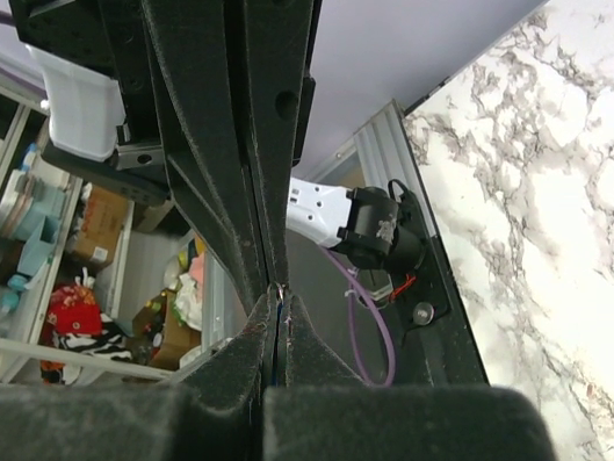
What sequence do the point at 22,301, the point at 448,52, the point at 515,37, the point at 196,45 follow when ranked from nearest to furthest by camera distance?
1. the point at 196,45
2. the point at 515,37
3. the point at 448,52
4. the point at 22,301

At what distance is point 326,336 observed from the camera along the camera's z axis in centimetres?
69.8

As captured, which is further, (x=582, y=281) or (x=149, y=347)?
(x=149, y=347)

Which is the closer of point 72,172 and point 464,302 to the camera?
point 72,172

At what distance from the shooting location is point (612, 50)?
1.695 feet

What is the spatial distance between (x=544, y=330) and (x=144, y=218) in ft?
8.160

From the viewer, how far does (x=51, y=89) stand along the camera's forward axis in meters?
0.328

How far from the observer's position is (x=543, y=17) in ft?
1.985

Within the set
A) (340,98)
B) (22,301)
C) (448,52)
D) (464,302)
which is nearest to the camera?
(464,302)

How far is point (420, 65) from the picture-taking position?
726 millimetres

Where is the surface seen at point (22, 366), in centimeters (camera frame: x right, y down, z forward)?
(-122.3, 58.4, 191.4)

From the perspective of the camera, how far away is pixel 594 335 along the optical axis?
0.427m

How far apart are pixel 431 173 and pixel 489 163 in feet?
0.291

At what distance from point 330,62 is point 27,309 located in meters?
1.899

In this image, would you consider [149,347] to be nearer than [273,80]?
No

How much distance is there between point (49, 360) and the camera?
1832 millimetres

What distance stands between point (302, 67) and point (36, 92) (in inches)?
24.30

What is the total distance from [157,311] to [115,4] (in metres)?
2.289

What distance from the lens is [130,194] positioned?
0.476 meters

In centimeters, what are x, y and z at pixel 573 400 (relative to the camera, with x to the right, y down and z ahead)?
(25.0, 15.9, 42.1)

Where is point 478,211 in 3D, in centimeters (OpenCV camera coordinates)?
(21.6, -2.3, 57.5)

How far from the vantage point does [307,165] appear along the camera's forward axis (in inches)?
34.89

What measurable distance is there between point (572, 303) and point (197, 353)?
1867 millimetres
